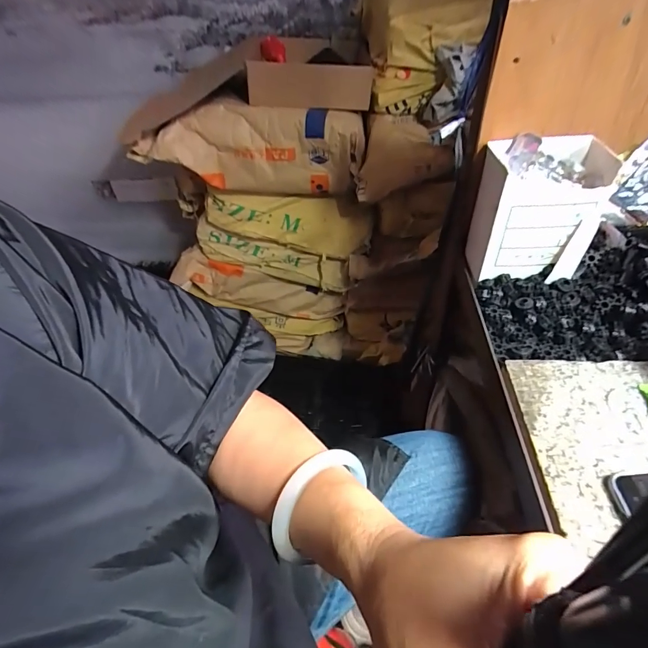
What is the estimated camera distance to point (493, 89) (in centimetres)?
42.6

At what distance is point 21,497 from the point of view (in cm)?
14.7

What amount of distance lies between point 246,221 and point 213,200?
11.1cm

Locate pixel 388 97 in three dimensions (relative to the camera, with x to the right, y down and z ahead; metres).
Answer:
(0.152, -0.533, 0.919)

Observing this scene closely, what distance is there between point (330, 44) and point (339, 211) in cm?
49.6

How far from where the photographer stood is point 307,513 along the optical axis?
20.9 centimetres

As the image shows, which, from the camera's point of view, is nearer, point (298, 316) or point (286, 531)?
point (286, 531)

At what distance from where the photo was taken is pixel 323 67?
0.839 m

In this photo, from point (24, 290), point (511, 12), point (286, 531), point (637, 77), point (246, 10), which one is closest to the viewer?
point (24, 290)

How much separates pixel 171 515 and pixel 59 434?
0.264ft

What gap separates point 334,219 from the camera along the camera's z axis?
1079 millimetres

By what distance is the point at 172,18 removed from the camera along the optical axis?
1.198 m

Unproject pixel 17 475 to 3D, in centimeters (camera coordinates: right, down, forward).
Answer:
(-11.6, 5.7, 14.8)

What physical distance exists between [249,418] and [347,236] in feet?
2.951

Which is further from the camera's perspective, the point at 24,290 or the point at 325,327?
the point at 325,327

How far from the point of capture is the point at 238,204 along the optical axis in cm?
105.2

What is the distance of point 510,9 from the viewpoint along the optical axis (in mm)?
373

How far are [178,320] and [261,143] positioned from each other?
75.0cm

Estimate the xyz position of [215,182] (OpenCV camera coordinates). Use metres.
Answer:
(-0.268, -0.350, 0.966)

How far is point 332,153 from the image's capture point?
89.4 cm

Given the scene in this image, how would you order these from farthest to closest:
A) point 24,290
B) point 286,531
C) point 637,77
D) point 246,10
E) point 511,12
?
point 246,10 > point 637,77 > point 511,12 > point 286,531 > point 24,290

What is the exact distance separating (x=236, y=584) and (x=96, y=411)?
0.548 ft

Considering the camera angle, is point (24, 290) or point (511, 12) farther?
point (511, 12)
